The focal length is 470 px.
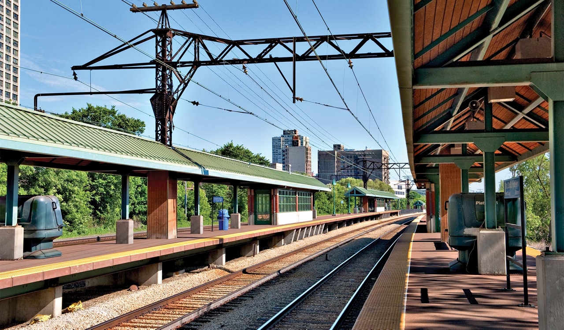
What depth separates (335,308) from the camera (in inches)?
419

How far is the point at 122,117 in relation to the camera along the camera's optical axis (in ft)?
163

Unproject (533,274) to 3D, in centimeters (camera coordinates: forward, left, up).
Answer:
(1181, -626, -272)

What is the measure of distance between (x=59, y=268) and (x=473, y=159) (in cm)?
1308

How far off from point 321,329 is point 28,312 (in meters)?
5.95

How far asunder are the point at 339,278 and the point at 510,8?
31.6ft

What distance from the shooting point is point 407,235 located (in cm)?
2836

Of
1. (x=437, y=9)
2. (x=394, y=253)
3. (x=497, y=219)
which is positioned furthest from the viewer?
(x=394, y=253)

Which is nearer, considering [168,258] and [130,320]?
[130,320]

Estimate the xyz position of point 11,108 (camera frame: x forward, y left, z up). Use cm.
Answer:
(1129, 644, 135)

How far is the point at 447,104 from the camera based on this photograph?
13.6 metres

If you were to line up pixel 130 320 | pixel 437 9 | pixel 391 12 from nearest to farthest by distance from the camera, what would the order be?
pixel 391 12, pixel 437 9, pixel 130 320

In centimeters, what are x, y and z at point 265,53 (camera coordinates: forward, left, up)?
(1683, 59, 395)

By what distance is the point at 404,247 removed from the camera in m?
20.1

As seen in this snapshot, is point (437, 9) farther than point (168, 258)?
No

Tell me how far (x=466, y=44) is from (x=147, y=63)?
43.3 feet

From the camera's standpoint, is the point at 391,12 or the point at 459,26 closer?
the point at 391,12

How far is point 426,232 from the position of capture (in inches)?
1282

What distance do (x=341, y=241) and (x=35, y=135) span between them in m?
20.0

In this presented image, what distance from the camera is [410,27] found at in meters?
5.06

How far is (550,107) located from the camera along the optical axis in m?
6.55

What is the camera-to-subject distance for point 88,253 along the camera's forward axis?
494 inches

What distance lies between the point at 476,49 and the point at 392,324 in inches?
208
